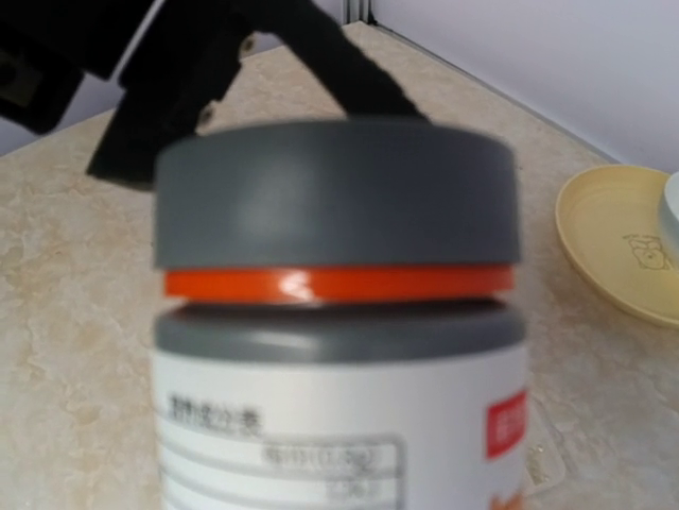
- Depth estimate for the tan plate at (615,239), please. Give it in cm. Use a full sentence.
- The tan plate at (615,239) has a depth from the camera of 46.8 cm.
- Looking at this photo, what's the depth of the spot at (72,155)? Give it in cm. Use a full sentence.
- The depth of the spot at (72,155) is 57.5 cm.
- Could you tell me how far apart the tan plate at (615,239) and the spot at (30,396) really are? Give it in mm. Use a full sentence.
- The tan plate at (615,239) and the spot at (30,396) sit about 515 mm from each other.
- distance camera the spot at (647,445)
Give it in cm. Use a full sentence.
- Looking through the camera, the spot at (647,445) is about 33.9 cm away.
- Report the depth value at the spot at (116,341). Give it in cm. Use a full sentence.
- The spot at (116,341) sits 40.6 cm from the camera.
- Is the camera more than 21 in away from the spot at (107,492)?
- No.
